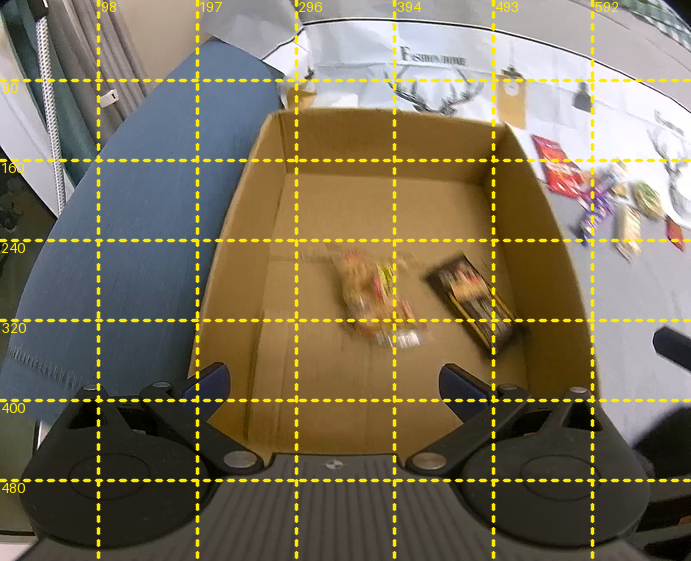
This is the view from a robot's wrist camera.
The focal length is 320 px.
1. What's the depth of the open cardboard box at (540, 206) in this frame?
The depth is 24.9 cm.
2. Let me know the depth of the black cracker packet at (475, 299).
It's 28.5 cm away.
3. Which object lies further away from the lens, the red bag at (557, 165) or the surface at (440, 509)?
Probably the red bag at (557, 165).
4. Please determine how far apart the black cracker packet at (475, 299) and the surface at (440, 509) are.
Roughly 26.8 cm.
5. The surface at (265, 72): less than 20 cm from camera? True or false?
False
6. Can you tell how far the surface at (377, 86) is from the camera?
Roughly 48.6 cm from the viewpoint.
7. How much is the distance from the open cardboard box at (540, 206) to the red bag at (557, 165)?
29.1 cm
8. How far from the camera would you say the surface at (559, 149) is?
The camera is 44.4 cm from the surface at (559, 149).
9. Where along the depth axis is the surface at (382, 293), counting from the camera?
It's 27.3 cm away.
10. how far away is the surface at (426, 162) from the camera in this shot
Depth: 36.1 cm.
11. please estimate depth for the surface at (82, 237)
19.8 cm, roughly.
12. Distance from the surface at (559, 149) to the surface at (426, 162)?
32.7 cm
